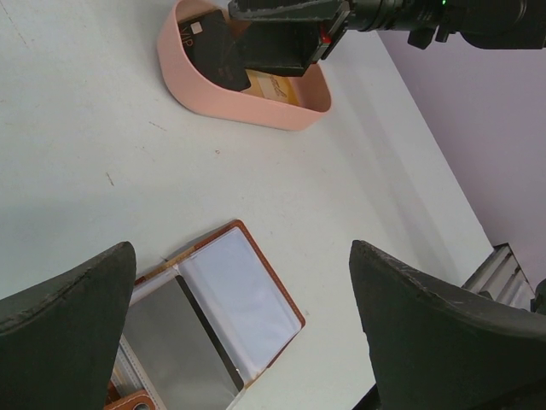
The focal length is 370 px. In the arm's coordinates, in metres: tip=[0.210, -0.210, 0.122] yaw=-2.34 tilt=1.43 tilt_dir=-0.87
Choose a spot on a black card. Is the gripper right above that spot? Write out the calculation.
Black card: at (207, 38)
Spot straight below the gripper: (146, 302)
Offset right in the image ≈ 0.015 m
Offset up in the image ≈ 0.230 m
Image right, in the arm's axes = (cos(yaw), sin(yaw)) = (cos(-2.34), sin(-2.34)) = (-0.696, -0.718)
Image up, in the arm's axes = (-sin(yaw), cos(yaw)) = (0.718, -0.696)
Move = offset right × image right + offset up × image up = 0.015 × (-0.696, -0.718) + 0.230 × (0.718, -0.696) = (0.155, -0.171) m
Target = tip + move = (0.210, -0.210) + (0.155, -0.171) = (0.365, -0.381) m
Length of the move = √(0.155² + (-0.171)²) = 0.231 m
Lined up (within 0.02 m)? 0.231 ≥ 0.02, so no
